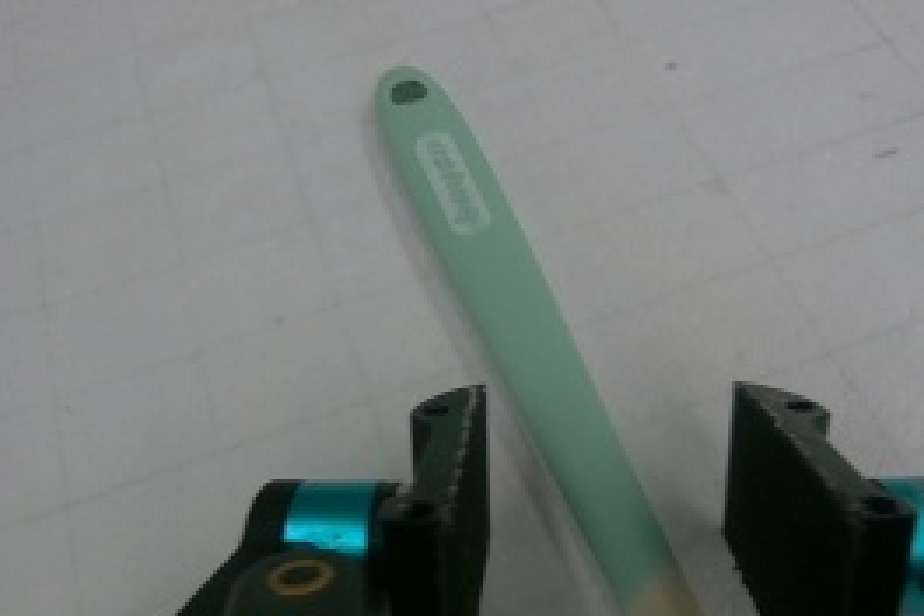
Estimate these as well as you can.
The real width of the mint-green handle at (474, 229) is roughly 0.5 in.
